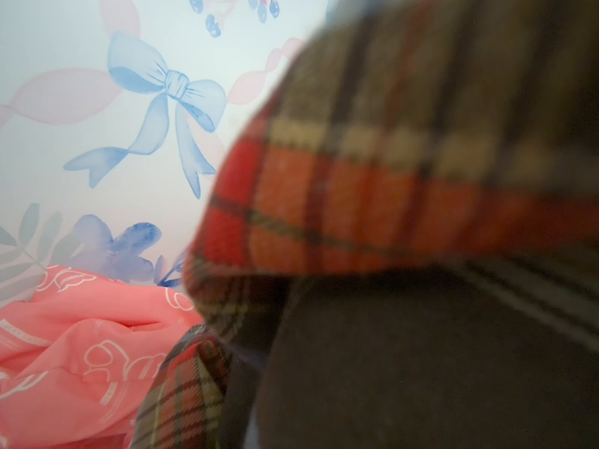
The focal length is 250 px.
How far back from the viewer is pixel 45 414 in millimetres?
161

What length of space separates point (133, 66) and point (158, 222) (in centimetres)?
17.5

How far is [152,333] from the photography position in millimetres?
220

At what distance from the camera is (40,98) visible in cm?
22.6

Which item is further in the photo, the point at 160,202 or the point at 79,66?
the point at 160,202

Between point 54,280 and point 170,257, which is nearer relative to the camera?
point 54,280

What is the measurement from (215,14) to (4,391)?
0.395 metres

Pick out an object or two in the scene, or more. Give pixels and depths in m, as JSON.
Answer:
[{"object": "pink jacket", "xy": [57, 350], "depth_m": 0.183}]

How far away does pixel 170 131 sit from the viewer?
322mm

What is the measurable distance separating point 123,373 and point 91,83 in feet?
0.851

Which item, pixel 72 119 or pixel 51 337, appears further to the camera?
pixel 72 119

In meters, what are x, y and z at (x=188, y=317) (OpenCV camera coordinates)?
(-0.118, 0.092, 0.260)

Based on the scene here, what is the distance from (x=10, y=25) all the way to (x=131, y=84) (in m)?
0.089

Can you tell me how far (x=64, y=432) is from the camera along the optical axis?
0.547ft

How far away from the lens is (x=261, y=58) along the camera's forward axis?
0.392 meters

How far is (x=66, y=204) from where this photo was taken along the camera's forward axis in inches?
10.29

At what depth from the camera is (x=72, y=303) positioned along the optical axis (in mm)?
218

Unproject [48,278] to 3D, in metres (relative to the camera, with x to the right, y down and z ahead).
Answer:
(-0.244, 0.049, 0.237)
